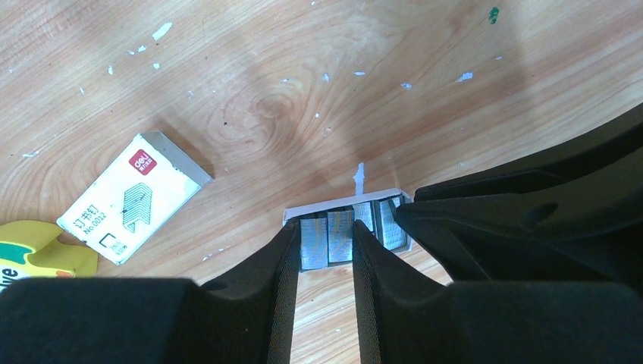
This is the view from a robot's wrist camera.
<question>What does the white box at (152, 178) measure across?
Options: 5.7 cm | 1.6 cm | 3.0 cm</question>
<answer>3.0 cm</answer>
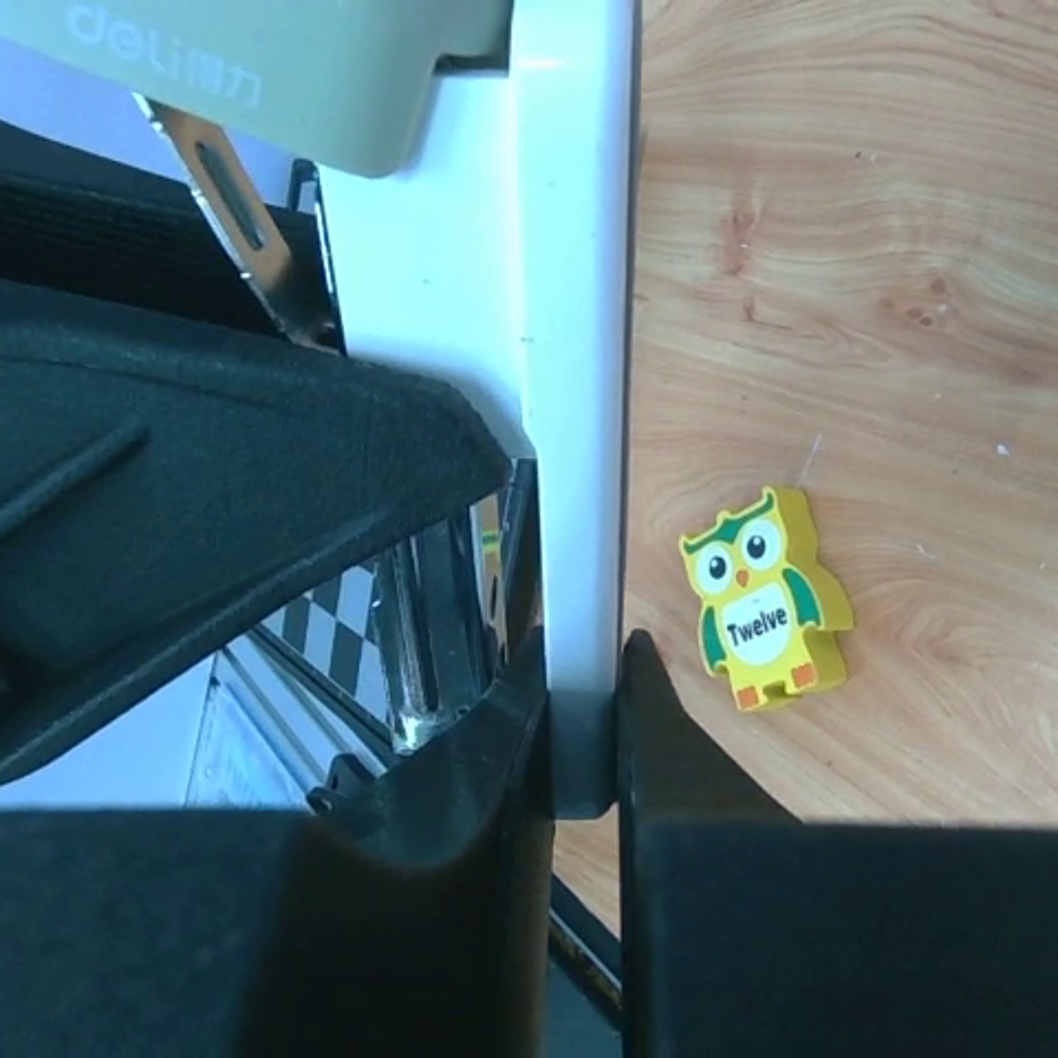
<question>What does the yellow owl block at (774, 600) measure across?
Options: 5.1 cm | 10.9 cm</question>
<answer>5.1 cm</answer>
